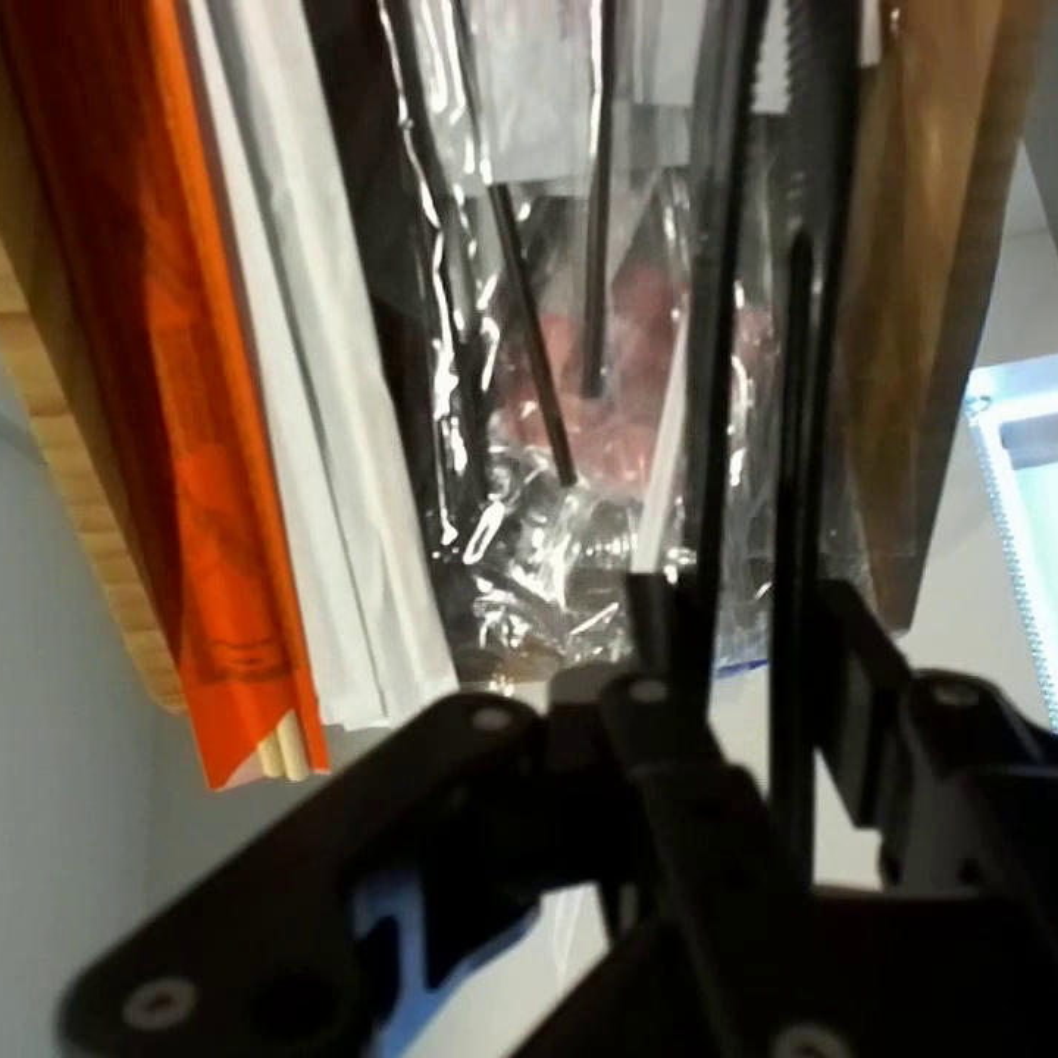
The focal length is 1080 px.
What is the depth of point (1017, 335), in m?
0.740
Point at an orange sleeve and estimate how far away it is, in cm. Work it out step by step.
Position in the image: (180, 397)
Edge pixels: (99, 398), (251, 366)
Span in pixels = √((251 - 99)² + (398 - 366)²) = 155 px
Actual span ≈ 2.9 cm
Distance = focal length · actual span / span in pixels = 1080 · 2.9 / 155 = 20.2 cm
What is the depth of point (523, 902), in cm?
12.2
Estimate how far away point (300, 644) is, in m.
0.230
